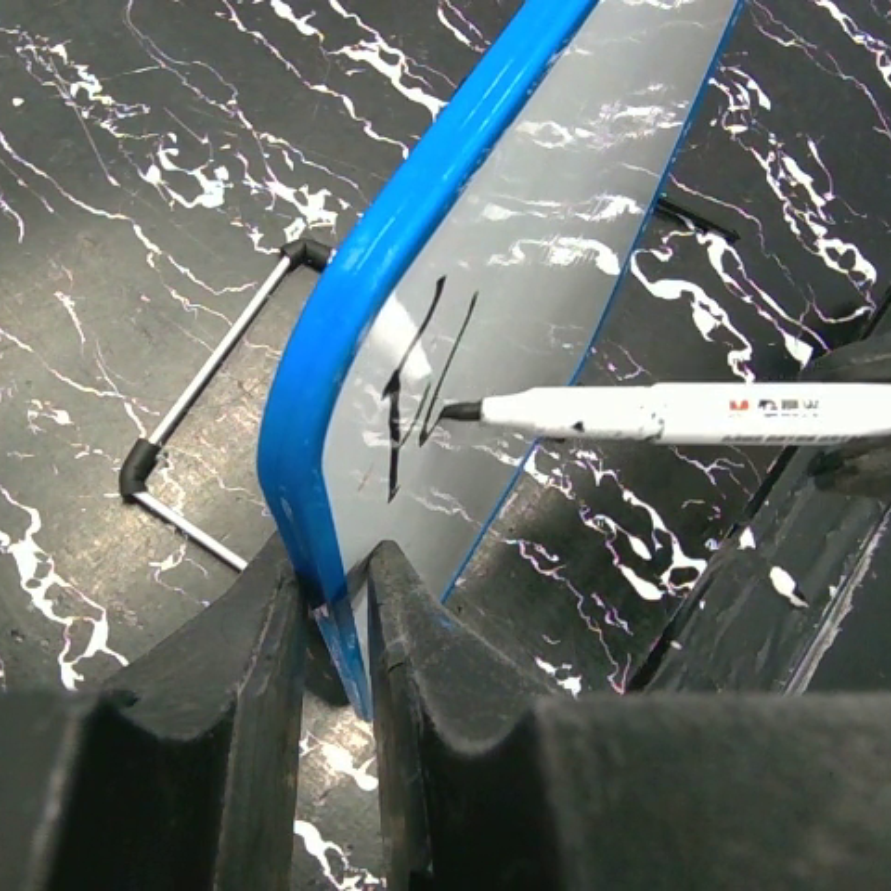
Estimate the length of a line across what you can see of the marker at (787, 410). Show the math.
Actual size ≈ 1.0 cm
Opposite edges: (787, 383), (787, 444)
Size in the image = 444 − 383 = 61 px
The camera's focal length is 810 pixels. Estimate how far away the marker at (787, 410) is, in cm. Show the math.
Depth = focal length × actual size / size in the image = 810 × 1.0 / 61 = 13.3 cm
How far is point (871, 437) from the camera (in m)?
0.132
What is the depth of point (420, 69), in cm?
44.8
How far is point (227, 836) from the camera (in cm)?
5.7
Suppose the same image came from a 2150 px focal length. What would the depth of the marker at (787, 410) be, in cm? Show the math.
Depth = focal length × actual size / size in the image = 2150 × 1.0 / 61 = 35.2 cm
